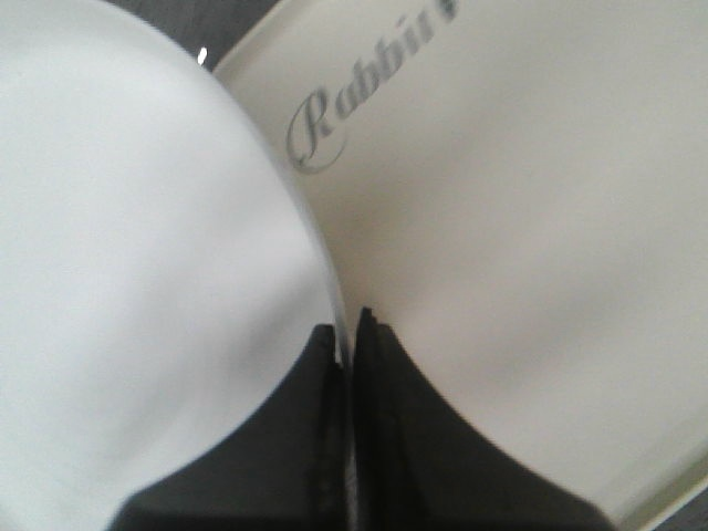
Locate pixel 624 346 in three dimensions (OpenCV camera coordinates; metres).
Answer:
(0.109, 0.043, 0.220)

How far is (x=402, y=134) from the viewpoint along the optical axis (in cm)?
24.8

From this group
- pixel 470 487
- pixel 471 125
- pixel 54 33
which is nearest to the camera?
pixel 470 487

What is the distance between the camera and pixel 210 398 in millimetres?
158

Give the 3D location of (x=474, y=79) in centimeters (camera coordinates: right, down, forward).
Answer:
(5.4, -7.3, 24.5)

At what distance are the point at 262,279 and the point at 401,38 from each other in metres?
0.15

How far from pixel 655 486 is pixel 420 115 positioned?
180mm

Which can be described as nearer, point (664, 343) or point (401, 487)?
point (401, 487)

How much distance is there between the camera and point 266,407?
0.267 ft

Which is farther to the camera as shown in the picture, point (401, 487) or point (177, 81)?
point (177, 81)

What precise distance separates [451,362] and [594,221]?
84mm

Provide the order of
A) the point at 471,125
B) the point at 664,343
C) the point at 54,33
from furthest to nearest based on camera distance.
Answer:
the point at 471,125 → the point at 664,343 → the point at 54,33

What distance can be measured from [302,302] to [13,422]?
0.326ft

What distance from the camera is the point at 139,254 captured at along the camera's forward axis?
15.8 cm

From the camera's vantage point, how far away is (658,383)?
21.8 centimetres

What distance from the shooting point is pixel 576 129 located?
0.769 ft

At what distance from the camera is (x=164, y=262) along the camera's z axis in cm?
15.7

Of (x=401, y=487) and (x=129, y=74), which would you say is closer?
(x=401, y=487)

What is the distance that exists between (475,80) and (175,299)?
16.4cm

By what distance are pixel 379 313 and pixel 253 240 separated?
0.10 metres

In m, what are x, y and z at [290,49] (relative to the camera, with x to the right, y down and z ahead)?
(-0.031, -0.092, 0.261)

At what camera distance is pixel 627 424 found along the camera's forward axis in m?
0.22

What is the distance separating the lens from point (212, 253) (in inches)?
6.10
